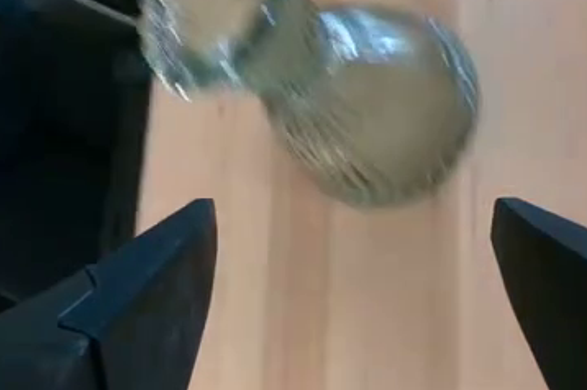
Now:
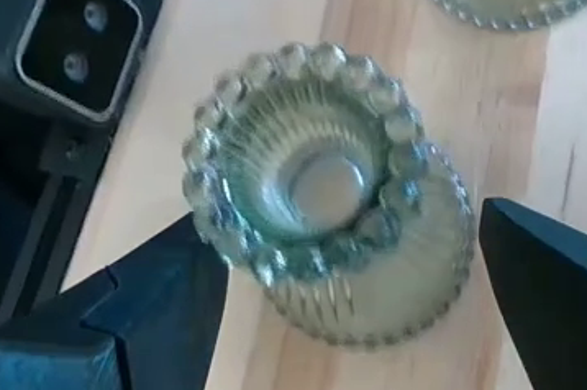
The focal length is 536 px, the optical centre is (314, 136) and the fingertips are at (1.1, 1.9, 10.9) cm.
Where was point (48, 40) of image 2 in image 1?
out of view
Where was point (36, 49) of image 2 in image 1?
out of view
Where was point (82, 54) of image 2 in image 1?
out of view
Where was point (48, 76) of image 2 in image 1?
out of view
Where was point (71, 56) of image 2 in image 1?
out of view
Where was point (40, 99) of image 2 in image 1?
[85, 9]
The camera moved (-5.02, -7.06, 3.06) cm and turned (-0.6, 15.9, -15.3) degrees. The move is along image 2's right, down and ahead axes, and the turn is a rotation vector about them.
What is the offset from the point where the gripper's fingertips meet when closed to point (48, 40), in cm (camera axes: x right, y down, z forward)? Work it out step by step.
Same point in image 1: out of view, so can't triangulate
Depth ≈ 14.4 cm
Right of the camera = (x - centre x) × depth / focal length = (48 - 314) × 14.4 / 536 = -7.1 cm
Down from the camera = (y - centre y) × depth / focal length = (40 - 136) × 14.4 / 536 = -2.6 cm
Offset = (right, down, depth) - fingertips = (-7.1, -2.6, 14.4) - (1.1, 1.9, 10.9) = (-8.2, -4.5, 3.5) cm
Between the fingers? no
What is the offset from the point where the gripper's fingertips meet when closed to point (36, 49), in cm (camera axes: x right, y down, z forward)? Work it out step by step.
Same point in image 1: out of view, so can't triangulate
Depth ≈ 14.1 cm
Right of the camera = (x - centre x) × depth / focal length = (36 - 314) × 14.1 / 536 = -7.3 cm
Down from the camera = (y - centre y) × depth / focal length = (49 - 136) × 14.1 / 536 = -2.3 cm
Offset = (right, down, depth) - fingertips = (-7.3, -2.3, 14.1) - (1.1, 1.9, 10.9) = (-8.4, -4.2, 3.2) cm
Between the fingers? no
